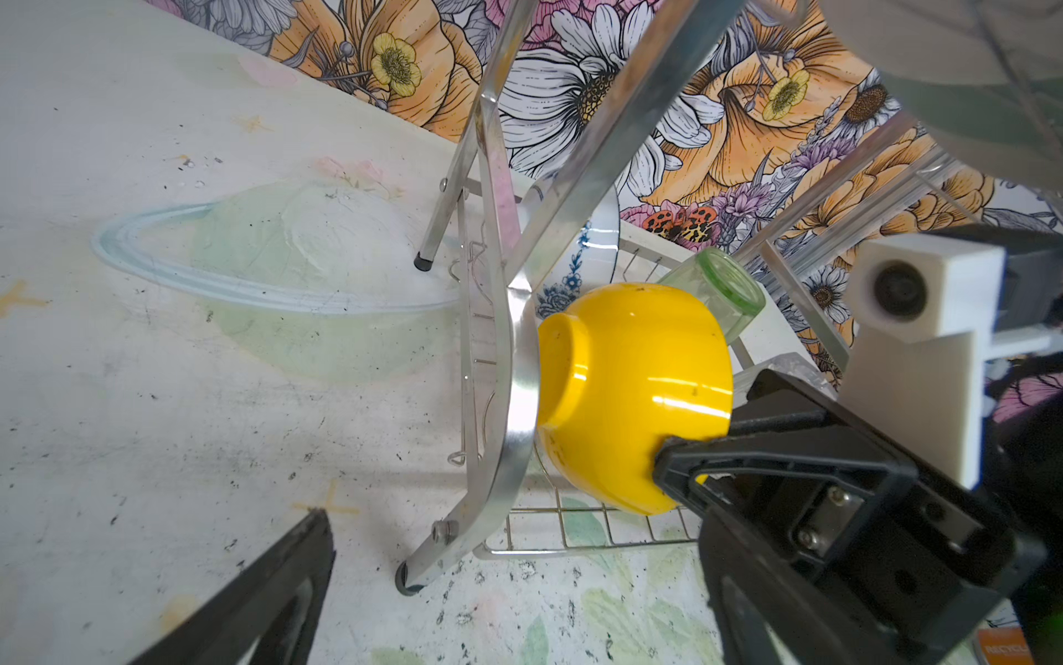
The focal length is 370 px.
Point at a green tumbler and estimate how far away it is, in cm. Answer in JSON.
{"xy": [725, 287], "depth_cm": 27.6}
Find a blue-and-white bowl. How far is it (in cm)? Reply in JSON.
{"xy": [574, 271], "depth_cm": 23.6}
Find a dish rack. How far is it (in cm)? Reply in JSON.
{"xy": [517, 373], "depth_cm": 12.2}
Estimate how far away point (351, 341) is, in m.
0.265
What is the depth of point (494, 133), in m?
0.213
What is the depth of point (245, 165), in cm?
30.7
